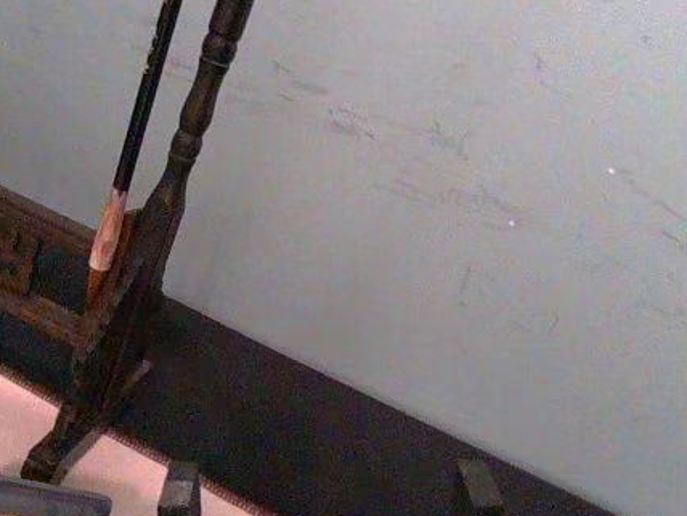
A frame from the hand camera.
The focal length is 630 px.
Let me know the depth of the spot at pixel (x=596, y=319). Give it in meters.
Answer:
0.413 m
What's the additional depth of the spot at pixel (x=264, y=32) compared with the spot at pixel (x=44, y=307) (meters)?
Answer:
0.103 m
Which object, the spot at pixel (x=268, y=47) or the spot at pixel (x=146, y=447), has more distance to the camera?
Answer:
the spot at pixel (x=268, y=47)
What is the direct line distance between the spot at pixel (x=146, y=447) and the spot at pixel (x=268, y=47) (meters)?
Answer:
0.252 m
